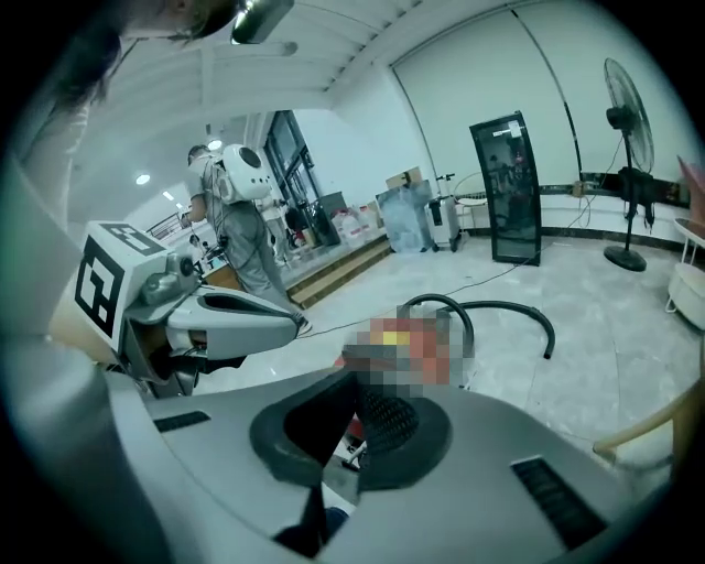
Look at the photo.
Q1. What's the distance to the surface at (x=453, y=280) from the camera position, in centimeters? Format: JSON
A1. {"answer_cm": 120.1}

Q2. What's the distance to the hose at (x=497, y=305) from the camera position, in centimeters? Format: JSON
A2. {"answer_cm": 77.3}

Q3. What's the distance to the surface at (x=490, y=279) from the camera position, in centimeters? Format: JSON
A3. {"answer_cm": 101.6}

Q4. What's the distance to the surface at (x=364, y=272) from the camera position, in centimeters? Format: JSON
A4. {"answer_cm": 205.8}

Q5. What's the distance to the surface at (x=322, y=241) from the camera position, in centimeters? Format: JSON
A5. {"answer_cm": 354.6}

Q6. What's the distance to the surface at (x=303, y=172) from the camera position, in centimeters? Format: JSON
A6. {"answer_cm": 436.0}

